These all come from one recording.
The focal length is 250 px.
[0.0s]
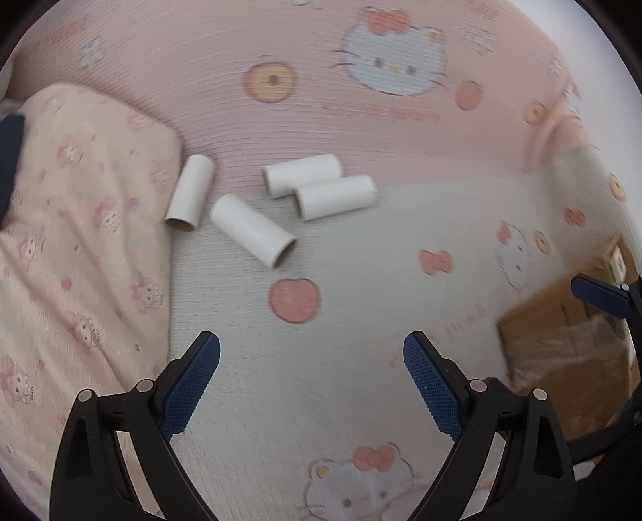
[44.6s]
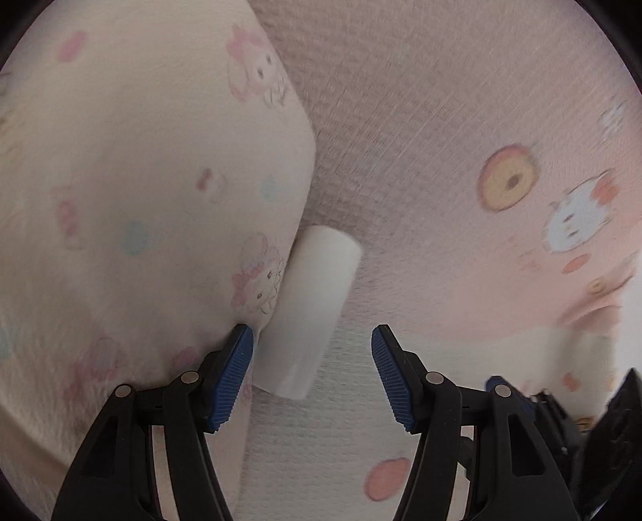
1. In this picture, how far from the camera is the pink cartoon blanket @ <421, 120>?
10.8 cm
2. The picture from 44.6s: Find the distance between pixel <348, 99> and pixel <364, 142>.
2.7 cm
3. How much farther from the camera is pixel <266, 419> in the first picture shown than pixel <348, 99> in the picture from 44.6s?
10.6 cm
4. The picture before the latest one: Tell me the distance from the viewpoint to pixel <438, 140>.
37.8 cm
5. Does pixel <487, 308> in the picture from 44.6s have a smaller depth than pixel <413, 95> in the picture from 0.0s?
yep
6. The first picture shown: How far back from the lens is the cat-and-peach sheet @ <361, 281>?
28.6 cm
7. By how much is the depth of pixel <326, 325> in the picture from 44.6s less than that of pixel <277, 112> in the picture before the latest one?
15.9 cm
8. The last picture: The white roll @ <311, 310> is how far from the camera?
12.7 cm
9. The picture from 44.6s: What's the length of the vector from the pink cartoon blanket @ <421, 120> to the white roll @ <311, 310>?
12.1 cm
